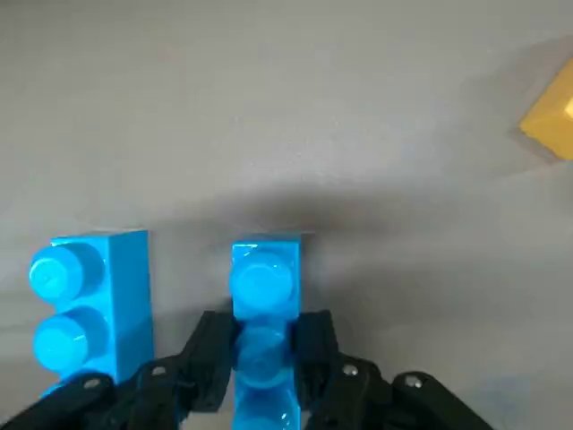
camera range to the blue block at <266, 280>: 142 mm.
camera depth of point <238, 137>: 197 mm.
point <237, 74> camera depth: 195 mm.
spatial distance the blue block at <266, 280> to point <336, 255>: 64 mm.
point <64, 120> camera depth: 206 mm.
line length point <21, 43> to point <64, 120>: 53 mm.
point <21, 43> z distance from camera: 207 mm.
